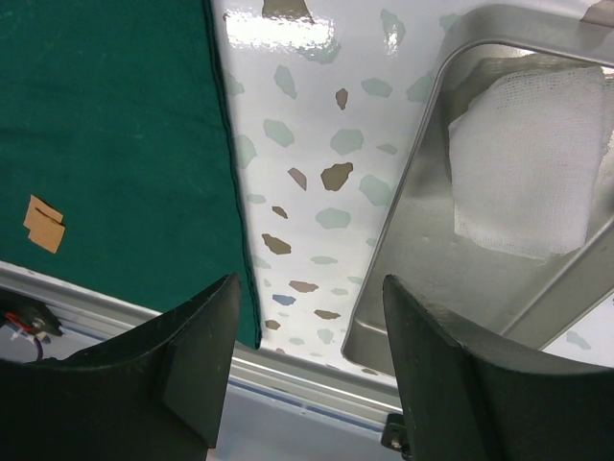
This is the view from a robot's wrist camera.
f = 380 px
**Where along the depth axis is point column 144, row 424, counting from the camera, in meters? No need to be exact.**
around 0.07 m

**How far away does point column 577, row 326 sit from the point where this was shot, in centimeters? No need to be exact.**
around 20 cm

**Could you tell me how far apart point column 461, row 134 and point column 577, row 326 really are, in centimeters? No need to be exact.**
around 14 cm

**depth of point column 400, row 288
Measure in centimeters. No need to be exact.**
around 12 cm

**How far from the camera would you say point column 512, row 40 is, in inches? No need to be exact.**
around 4 in

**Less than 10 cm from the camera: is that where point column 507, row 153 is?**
no

